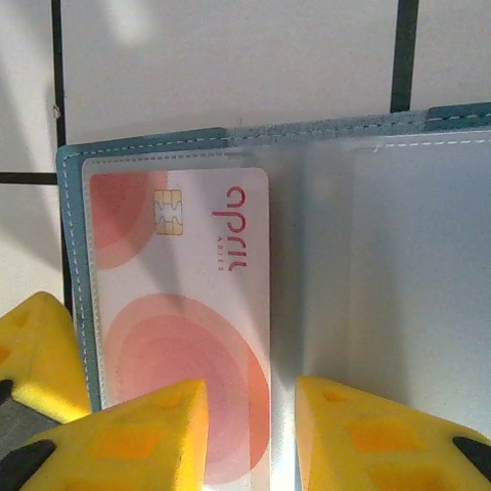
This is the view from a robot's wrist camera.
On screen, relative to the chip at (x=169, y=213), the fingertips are lower.
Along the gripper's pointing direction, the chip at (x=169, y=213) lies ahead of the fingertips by 2.7 cm.
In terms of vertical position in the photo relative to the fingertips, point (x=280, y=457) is further down.
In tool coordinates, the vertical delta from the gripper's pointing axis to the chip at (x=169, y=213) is 3.5 cm up.
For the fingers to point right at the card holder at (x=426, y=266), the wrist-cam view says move up.
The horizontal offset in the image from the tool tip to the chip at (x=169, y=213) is 2.0 cm left.
